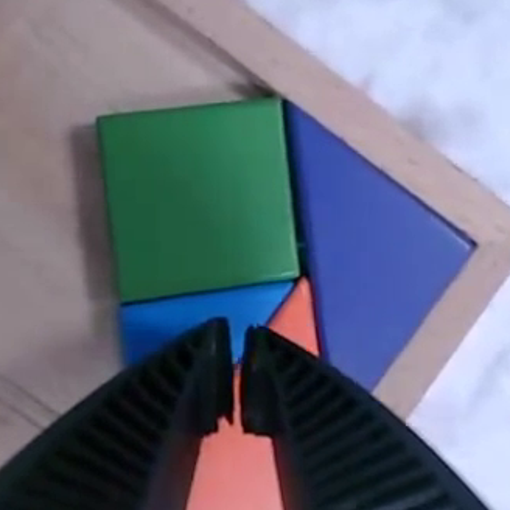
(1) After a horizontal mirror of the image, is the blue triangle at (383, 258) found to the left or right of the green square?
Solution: left
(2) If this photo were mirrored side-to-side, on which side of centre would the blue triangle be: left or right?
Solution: left
